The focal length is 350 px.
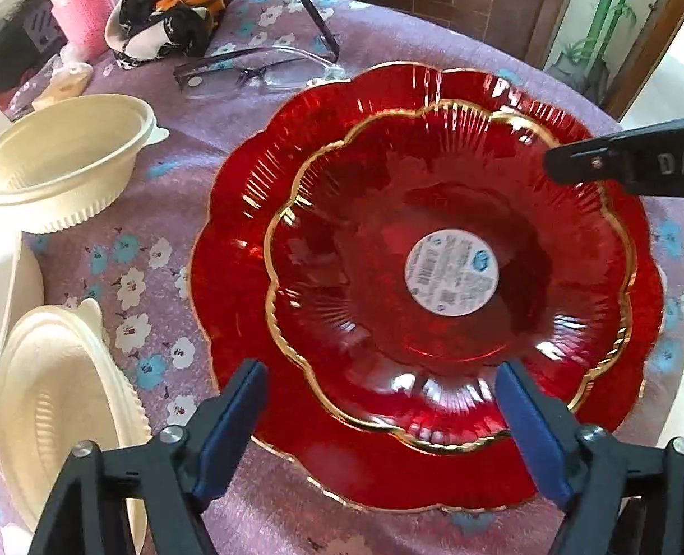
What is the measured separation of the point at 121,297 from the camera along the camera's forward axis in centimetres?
18.4

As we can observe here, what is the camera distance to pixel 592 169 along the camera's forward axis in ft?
0.354

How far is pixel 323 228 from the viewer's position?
6.50 inches

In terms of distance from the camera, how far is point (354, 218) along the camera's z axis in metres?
0.171

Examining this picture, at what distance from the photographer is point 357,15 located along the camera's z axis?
226mm

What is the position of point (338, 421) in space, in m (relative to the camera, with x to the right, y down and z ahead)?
(-0.002, 0.055, 0.124)

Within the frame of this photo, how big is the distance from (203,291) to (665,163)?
15.9 cm

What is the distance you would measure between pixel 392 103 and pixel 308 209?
0.072 meters

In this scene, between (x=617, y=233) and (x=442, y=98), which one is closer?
(x=617, y=233)

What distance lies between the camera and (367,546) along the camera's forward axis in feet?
0.407

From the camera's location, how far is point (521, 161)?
15.2cm

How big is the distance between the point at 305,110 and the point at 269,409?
5.39 inches

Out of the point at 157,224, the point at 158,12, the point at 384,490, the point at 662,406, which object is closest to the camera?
the point at 384,490

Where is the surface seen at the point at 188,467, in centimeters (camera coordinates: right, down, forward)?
(-3.7, 4.4, 6.6)

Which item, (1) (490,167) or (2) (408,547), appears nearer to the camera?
(2) (408,547)

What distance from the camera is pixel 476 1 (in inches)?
22.56

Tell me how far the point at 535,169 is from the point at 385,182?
0.260ft

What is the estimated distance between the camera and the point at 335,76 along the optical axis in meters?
0.202

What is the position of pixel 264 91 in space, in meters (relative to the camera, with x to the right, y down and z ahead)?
(-0.061, -0.137, 0.225)

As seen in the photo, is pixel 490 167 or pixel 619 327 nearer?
pixel 619 327

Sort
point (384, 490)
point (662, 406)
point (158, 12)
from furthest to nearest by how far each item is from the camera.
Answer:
point (158, 12), point (662, 406), point (384, 490)

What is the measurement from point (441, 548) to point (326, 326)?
121mm

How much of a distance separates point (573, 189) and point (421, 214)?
0.263 ft
